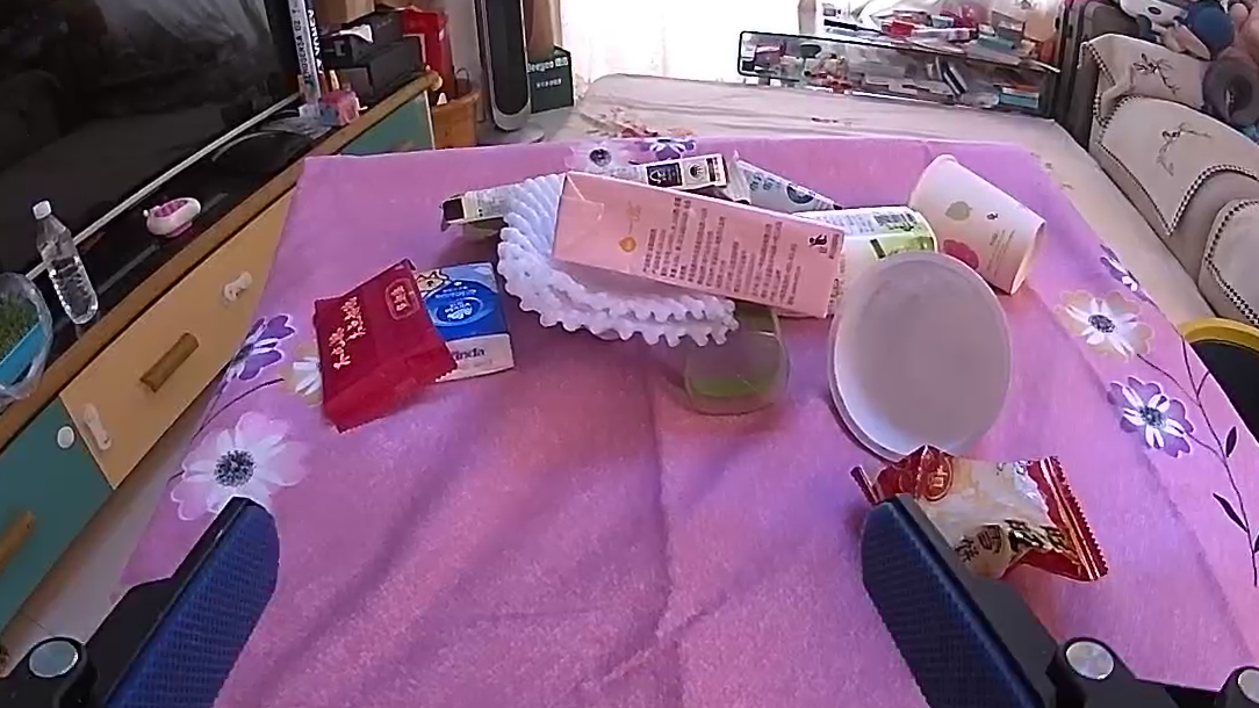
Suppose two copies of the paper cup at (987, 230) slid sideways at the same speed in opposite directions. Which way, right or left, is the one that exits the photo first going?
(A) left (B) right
(B) right
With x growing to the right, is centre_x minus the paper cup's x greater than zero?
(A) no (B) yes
(A) no
